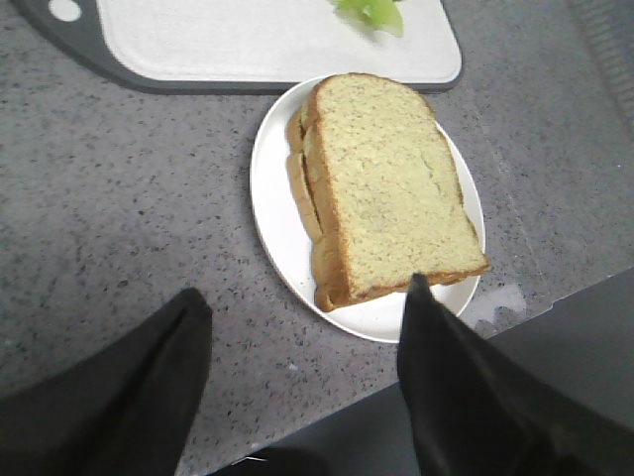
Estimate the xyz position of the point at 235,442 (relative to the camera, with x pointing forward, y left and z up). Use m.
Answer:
(0.245, 0.041, -0.113)

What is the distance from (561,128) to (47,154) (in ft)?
1.514

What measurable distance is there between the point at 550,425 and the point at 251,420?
211mm

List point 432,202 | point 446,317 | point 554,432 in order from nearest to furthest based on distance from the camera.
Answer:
point 554,432
point 446,317
point 432,202

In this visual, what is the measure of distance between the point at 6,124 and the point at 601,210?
497mm

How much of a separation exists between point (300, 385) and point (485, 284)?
0.572ft

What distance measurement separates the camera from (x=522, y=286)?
0.390 meters

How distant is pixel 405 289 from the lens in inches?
11.33

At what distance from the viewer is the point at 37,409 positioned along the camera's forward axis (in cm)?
6.7

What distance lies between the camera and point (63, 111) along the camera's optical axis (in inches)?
10.11

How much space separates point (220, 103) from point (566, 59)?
1.419 feet

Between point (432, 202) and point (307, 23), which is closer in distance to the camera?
point (432, 202)

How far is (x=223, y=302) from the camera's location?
26.5 centimetres

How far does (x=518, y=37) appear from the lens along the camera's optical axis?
517mm

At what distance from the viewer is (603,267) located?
453mm

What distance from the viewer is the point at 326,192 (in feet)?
0.903

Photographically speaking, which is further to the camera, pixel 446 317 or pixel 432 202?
pixel 432 202

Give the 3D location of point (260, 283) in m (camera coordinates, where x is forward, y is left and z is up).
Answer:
(0.279, 0.033, -0.039)

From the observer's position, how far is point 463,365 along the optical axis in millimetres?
90

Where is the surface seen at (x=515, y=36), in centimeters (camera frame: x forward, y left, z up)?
(51.4, -20.7, 18.9)

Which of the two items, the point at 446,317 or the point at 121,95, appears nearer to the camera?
the point at 446,317

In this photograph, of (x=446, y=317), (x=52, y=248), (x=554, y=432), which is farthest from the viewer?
(x=52, y=248)
